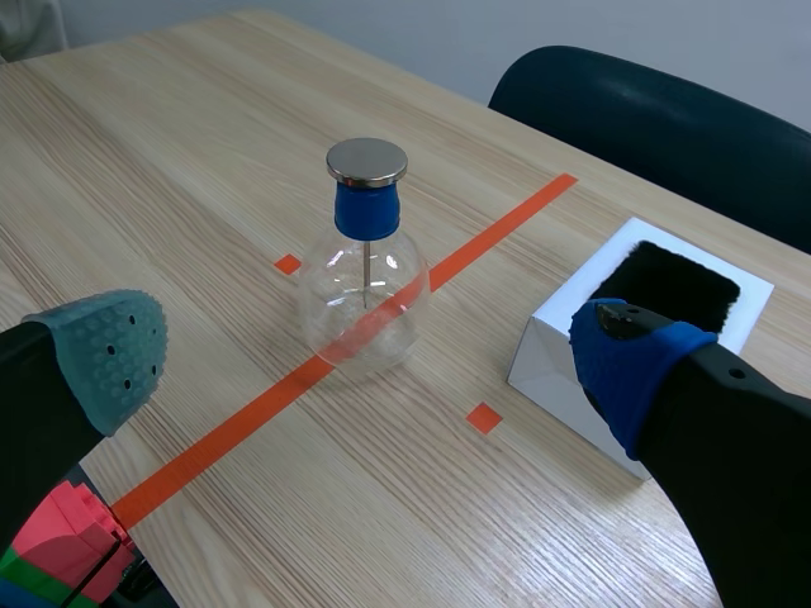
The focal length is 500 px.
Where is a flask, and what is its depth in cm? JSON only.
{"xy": [364, 288], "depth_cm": 31.6}
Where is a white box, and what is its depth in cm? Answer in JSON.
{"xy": [541, 370], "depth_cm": 34.1}
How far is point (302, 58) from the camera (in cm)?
74.3
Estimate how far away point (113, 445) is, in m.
0.319
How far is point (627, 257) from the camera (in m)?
0.364
